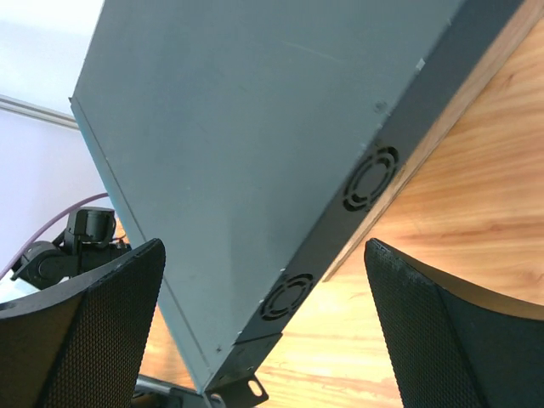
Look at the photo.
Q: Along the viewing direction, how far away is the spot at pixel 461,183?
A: 397 millimetres
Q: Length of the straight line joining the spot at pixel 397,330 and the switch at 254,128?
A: 127 millimetres
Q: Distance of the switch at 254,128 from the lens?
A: 190 millimetres
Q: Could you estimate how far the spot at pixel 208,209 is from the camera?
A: 211 millimetres
